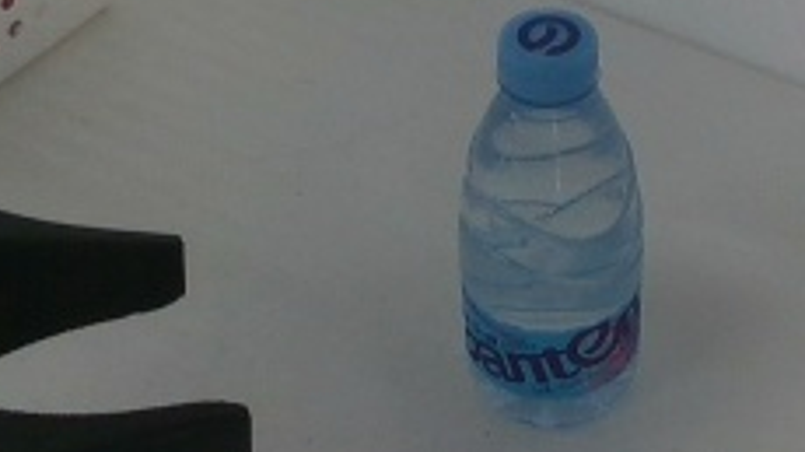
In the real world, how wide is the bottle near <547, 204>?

approx. 0.061 m

